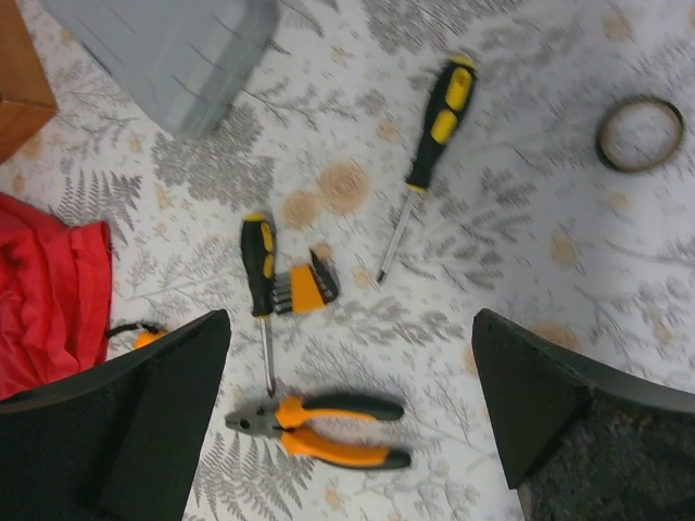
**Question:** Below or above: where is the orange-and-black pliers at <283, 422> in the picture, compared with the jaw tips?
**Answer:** The orange-and-black pliers at <283, 422> appears below the jaw tips in the picture.

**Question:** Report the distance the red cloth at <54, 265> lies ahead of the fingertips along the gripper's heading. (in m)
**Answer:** I'd say 0.185 meters.

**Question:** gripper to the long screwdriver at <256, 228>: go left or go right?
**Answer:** Pretty sure it's left.

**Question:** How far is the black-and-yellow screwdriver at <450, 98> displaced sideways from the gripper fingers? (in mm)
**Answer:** 60 millimeters to the right or so.

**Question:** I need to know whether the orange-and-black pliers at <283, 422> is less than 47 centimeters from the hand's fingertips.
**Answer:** Yep

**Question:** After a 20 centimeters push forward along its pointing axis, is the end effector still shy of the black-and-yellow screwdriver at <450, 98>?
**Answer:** Nope

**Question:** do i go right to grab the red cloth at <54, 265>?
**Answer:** Nope

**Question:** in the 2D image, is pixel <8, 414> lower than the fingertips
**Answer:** Yep.

